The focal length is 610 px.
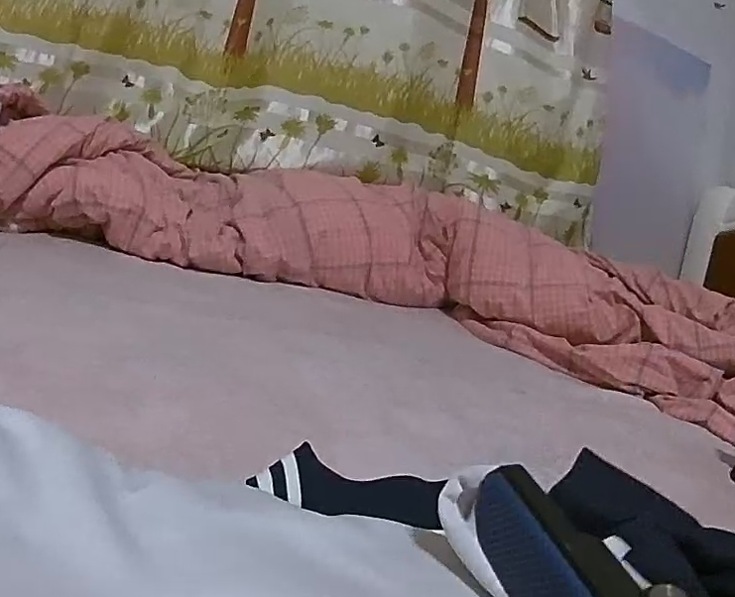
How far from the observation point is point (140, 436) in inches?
14.04

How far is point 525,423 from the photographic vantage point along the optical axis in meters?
0.614

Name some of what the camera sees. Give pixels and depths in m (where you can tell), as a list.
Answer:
- navy sleeve (684, 541)
- rumpled pink checked quilt (317, 234): 0.975 m

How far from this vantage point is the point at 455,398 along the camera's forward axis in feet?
2.076

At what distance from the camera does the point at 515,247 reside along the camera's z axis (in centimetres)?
104.5

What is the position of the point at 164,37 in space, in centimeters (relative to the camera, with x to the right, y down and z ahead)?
(-39.8, -54.6, 112.9)

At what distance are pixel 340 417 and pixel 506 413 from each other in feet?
0.716

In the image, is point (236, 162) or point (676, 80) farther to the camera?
point (676, 80)

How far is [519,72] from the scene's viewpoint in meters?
1.296

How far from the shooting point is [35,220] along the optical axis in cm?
84.5

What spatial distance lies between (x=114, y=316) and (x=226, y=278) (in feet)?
1.087

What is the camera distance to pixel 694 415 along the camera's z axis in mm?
794

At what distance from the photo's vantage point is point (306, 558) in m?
0.233

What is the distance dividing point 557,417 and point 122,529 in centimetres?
54.9

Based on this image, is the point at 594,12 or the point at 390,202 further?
the point at 594,12

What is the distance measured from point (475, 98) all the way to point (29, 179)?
931 millimetres

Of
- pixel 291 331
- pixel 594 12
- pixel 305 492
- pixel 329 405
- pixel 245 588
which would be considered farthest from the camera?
pixel 594 12

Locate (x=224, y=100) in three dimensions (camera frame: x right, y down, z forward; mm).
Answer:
(-281, -408, 1183)
